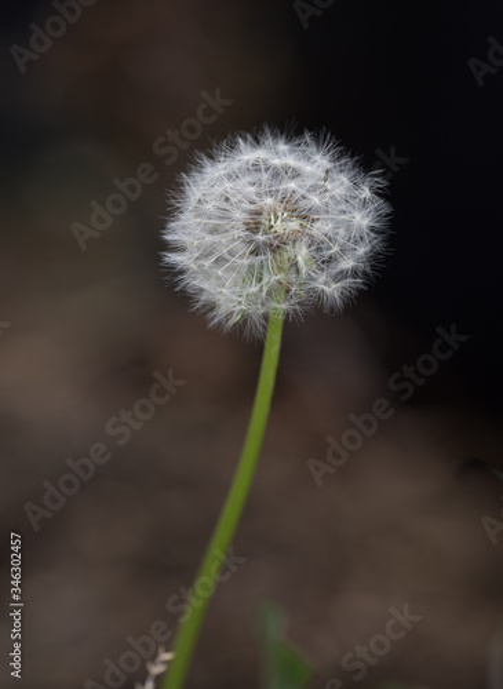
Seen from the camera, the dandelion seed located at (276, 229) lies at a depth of 0.227 meters.
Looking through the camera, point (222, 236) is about 0.239 meters away.
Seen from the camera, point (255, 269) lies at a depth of 0.231 meters.
